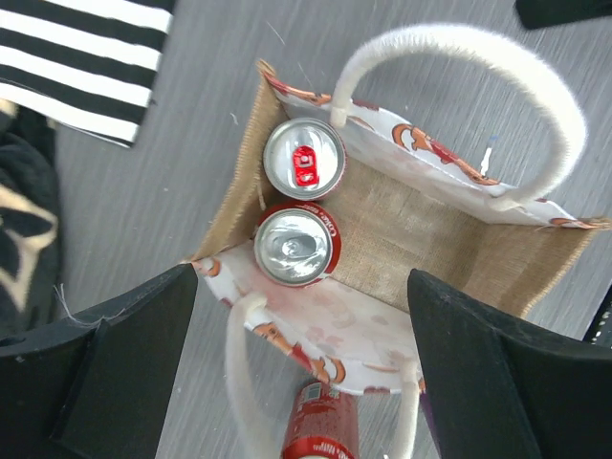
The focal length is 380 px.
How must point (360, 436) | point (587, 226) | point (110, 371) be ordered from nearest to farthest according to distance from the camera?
1. point (110, 371)
2. point (587, 226)
3. point (360, 436)

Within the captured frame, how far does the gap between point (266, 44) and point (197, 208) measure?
0.581ft

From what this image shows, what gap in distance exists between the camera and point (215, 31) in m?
0.369

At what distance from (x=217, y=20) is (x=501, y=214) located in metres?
0.318

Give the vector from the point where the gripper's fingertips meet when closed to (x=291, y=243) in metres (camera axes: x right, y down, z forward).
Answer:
(-0.008, -0.009, 0.110)

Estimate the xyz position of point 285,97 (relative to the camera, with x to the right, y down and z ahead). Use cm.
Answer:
(-1.3, -8.3, 23.2)

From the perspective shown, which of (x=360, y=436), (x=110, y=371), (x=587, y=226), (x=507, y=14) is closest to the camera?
(x=110, y=371)

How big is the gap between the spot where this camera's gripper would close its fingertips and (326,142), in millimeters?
114

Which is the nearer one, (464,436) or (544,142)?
(464,436)

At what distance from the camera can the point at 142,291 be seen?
0.112 meters

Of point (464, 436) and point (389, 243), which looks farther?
point (389, 243)

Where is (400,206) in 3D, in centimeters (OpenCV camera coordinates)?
(9.1, -2.4, 36.3)

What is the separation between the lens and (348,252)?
0.372m

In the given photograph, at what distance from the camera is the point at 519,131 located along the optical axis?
0.346 metres

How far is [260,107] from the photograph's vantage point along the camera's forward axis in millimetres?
220

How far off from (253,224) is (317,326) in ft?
0.299

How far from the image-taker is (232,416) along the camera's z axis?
396 millimetres

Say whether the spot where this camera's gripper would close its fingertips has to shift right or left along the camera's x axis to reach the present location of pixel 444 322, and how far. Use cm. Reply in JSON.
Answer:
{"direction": "right", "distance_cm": 4.3}

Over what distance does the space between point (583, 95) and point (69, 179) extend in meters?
0.516

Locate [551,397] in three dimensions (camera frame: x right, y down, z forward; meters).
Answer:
(0.041, 0.028, 0.062)

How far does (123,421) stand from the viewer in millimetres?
92

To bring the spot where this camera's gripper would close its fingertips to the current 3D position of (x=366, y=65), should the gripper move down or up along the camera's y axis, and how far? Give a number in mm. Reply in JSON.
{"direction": "up", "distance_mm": 91}

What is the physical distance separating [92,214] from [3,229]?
0.084m

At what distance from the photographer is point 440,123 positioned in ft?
1.158

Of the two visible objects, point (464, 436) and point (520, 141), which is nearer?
point (464, 436)

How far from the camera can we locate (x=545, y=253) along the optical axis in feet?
0.732
